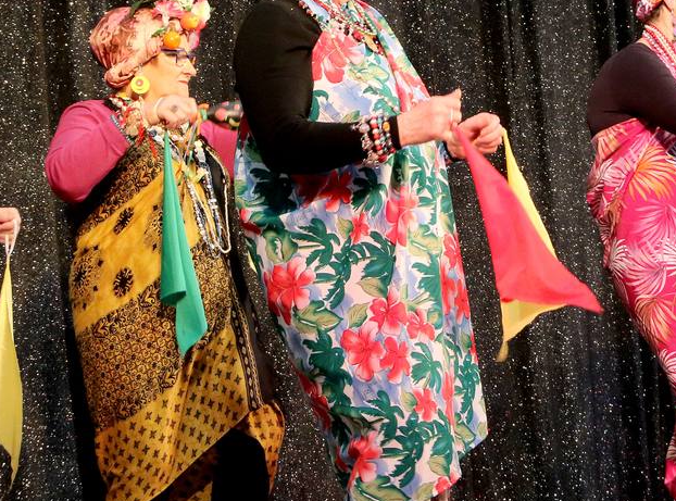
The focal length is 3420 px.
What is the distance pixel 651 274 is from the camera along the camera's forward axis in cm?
664

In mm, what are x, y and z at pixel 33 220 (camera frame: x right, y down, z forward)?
(-844, -84, 9493)

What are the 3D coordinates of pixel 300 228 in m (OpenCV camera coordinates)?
(-0.06, -0.04, 5.54)

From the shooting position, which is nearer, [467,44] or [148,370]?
[148,370]

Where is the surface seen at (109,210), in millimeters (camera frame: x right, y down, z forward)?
(-531, -93, 7964)

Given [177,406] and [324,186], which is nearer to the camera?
[324,186]

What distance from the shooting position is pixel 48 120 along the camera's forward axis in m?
9.54

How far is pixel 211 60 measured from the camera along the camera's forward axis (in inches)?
402

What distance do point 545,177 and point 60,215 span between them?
2761mm

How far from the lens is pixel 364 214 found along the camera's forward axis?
5508 mm

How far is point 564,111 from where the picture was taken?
12101mm

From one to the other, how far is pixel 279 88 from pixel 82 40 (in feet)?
14.1

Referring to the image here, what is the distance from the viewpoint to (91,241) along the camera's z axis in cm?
797

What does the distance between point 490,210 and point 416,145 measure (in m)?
0.16

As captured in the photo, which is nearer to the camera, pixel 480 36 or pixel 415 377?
pixel 415 377

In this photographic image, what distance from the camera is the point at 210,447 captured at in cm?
791

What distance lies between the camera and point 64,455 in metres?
9.46

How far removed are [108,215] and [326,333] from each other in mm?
2549

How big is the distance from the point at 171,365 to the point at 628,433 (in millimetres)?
4738

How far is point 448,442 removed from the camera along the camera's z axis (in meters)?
5.46

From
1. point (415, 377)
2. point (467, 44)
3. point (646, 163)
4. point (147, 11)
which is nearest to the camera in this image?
point (415, 377)

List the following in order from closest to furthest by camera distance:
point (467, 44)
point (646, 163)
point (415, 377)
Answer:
point (415, 377) → point (646, 163) → point (467, 44)

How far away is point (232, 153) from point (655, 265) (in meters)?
2.01
